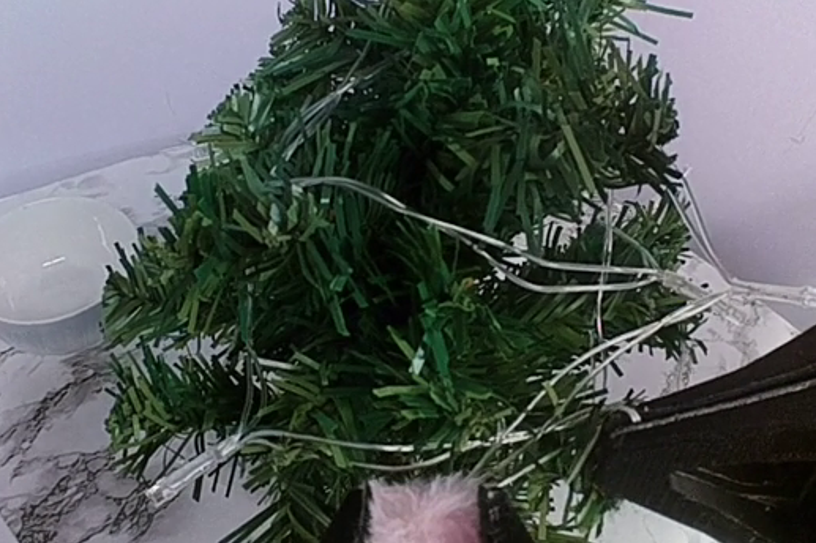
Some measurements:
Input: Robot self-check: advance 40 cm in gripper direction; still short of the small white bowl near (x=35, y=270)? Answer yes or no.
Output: No
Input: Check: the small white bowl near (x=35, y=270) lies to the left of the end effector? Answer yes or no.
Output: Yes
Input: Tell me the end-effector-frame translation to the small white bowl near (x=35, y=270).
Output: Left: 26.6 cm / down: 5.9 cm / forward: 19.8 cm
